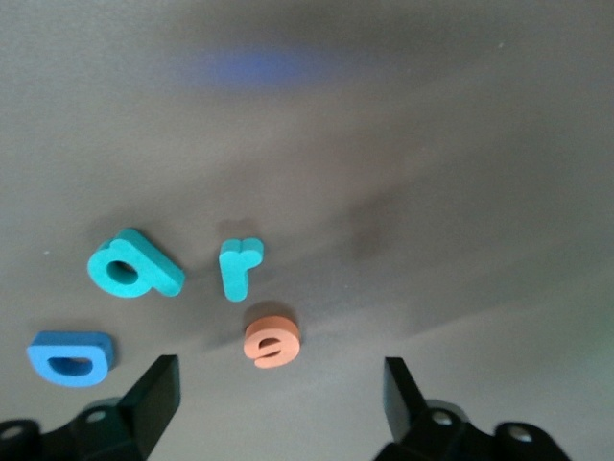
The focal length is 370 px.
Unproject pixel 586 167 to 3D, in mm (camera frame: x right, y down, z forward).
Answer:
(105, -24, 140)

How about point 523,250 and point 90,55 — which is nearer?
point 90,55

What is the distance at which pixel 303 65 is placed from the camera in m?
0.113

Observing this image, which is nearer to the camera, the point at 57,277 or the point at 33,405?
the point at 57,277

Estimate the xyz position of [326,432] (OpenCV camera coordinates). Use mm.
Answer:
(10, 120, 221)

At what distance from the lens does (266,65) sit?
112mm

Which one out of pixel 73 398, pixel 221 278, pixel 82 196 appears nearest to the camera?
pixel 82 196

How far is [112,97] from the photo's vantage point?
11.3 centimetres

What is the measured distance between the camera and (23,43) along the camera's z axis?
0.341 feet

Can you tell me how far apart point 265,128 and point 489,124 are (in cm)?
7.7

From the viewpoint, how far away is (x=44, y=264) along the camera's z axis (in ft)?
0.469

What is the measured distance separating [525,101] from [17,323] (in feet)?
0.711

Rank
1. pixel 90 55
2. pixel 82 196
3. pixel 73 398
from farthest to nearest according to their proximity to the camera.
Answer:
pixel 73 398 > pixel 82 196 > pixel 90 55

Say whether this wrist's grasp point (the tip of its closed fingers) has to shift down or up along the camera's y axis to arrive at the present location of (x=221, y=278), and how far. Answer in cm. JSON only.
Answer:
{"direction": "up", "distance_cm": 4.1}

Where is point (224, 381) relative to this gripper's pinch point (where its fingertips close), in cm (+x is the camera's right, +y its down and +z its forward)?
(-3.3, 1.6, 2.4)

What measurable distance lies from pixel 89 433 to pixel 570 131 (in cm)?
18.1

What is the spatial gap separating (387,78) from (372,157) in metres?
0.027

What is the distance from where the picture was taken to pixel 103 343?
162 mm

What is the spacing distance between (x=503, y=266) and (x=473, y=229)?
0.091ft

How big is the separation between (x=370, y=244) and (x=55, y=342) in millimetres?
140

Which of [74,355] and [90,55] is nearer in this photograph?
[90,55]

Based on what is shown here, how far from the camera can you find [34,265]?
0.143 meters

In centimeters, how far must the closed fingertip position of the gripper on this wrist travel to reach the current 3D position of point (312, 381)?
3.8

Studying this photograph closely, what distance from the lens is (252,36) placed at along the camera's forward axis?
108mm

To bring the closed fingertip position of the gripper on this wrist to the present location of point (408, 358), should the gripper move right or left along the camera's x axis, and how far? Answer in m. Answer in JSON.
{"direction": "right", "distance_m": 0.062}

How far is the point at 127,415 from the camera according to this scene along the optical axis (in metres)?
0.114

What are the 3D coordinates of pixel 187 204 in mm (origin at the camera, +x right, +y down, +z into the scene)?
(-44, -10, 134)
